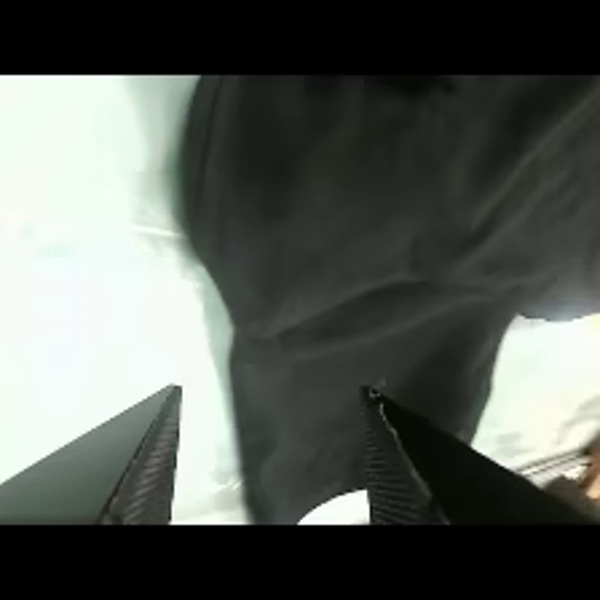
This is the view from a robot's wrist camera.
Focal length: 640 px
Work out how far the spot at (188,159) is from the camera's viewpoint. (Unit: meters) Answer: That's 0.180 m.
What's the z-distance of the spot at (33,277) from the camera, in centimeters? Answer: Roughly 17.3 cm.
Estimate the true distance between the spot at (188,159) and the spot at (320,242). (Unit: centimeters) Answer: Close to 6.9 cm.
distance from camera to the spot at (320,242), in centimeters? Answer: The depth is 23.3 cm.
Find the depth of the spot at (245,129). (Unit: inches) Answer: Looks like 7.2 in.
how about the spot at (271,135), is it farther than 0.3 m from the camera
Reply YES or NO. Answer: NO
